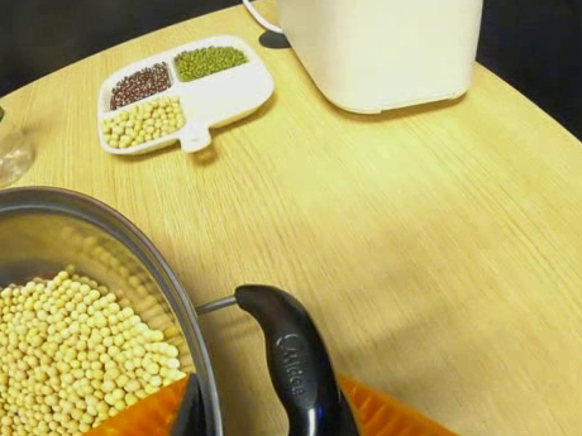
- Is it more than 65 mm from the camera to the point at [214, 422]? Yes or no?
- Yes
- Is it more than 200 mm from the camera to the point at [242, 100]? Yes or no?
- Yes
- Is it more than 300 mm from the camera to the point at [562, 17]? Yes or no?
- Yes
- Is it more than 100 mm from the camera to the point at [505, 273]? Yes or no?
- Yes
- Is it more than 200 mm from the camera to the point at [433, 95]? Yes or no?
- Yes
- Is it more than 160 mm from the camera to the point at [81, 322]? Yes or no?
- Yes
